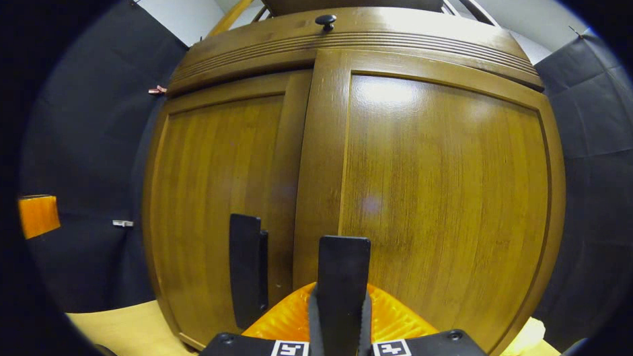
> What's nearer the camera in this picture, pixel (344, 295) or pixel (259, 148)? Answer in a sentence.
Comparing pixel (344, 295) with pixel (259, 148), the nearer to the camera is pixel (344, 295).
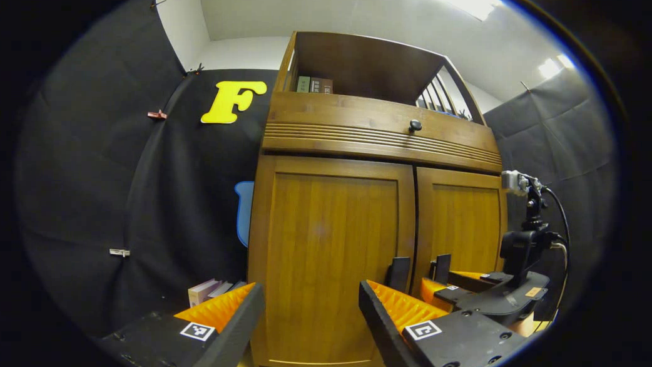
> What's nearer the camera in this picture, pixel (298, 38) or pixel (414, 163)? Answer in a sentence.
Comparing pixel (298, 38) with pixel (414, 163), the nearer to the camera is pixel (414, 163).
